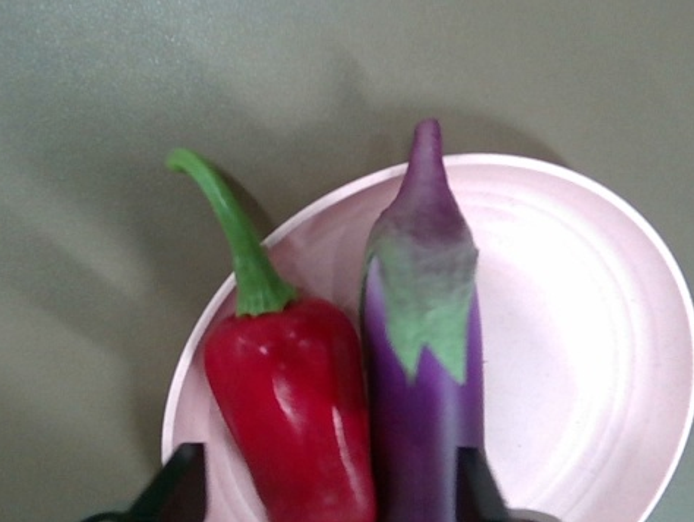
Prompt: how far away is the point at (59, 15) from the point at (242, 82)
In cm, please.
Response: around 5.3 cm

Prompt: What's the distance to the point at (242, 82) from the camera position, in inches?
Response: around 7.0 in

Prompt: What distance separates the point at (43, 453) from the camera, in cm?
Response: around 19.8 cm

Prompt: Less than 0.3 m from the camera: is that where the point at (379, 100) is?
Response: yes

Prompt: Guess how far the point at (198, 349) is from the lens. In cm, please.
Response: around 17.4 cm

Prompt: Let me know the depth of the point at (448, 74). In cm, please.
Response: around 19.0 cm

